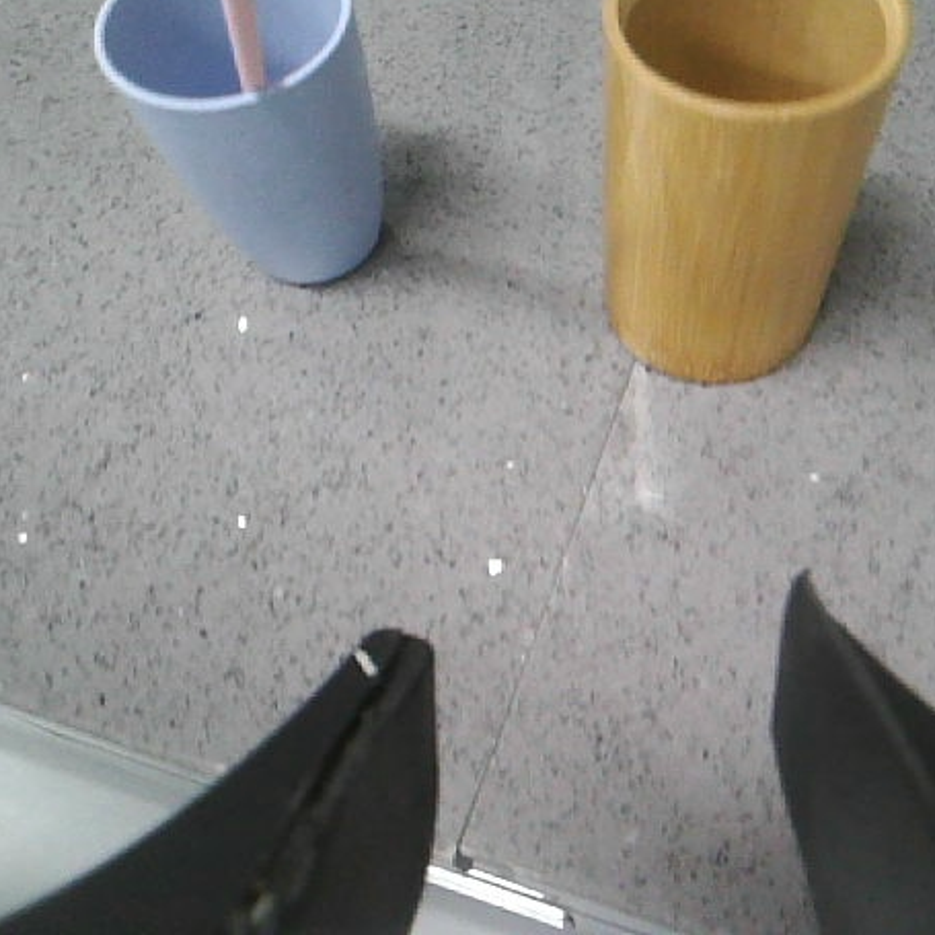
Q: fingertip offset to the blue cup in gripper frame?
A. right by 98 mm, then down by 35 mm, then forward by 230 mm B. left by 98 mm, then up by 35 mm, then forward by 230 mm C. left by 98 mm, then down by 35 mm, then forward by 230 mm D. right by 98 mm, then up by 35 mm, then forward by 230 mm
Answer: B
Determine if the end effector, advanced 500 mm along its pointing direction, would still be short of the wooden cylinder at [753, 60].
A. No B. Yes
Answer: A
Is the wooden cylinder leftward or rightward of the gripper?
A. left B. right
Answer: B
